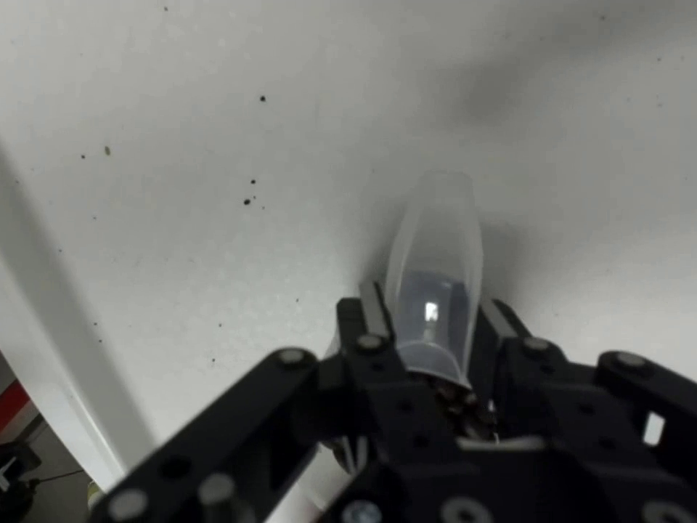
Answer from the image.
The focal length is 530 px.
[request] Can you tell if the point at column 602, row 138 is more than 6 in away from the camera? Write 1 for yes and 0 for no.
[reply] 1
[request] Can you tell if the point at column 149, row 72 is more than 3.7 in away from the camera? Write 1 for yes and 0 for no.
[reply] 1
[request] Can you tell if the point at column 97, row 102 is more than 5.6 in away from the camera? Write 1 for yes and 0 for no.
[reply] 1
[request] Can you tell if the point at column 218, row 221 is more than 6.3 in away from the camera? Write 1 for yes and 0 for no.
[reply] 1
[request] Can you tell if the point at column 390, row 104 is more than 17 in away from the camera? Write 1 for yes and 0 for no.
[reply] 0
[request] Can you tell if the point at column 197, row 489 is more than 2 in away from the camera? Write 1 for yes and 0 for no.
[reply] 1
